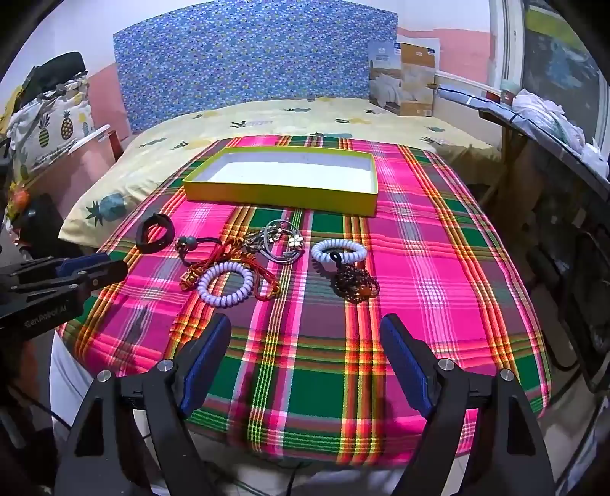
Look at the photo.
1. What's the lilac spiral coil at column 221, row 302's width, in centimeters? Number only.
5.3
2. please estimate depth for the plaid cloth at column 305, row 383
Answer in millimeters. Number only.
149
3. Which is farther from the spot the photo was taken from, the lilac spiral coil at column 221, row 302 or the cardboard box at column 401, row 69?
cardboard box
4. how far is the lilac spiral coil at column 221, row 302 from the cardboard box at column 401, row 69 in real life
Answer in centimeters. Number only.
153.8
